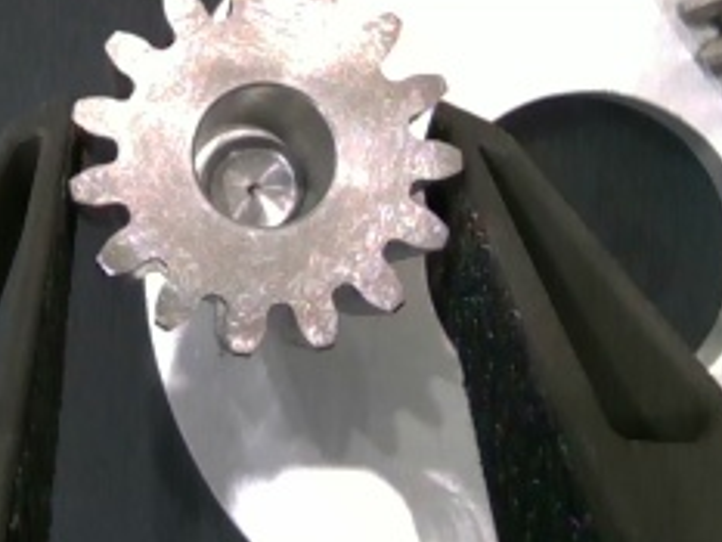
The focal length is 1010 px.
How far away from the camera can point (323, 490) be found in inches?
6.35

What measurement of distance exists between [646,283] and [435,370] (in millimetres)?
38

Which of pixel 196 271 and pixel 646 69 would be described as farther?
pixel 646 69

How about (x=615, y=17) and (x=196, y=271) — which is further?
(x=615, y=17)

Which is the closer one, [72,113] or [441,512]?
[72,113]

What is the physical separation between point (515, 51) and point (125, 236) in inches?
3.28

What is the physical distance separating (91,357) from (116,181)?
0.069 m

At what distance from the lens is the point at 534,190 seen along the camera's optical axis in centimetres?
10.5

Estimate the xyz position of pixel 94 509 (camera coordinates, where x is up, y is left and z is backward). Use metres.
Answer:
(-0.039, 0.044, -0.164)

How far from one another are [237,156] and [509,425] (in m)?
0.040

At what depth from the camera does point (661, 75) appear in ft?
0.541

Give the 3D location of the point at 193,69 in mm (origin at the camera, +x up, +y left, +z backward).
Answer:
(21, 17, -102)

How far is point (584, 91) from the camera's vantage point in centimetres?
16.3

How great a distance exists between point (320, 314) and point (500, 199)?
21 mm

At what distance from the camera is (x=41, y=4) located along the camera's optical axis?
0.157 m

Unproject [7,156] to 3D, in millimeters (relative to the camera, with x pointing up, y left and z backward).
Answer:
(12, 36, -98)

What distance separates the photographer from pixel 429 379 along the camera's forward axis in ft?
0.534

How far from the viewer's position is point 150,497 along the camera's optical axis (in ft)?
0.542

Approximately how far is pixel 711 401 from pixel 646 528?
15 millimetres

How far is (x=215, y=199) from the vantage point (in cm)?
11.0

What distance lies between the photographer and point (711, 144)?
16.7 centimetres
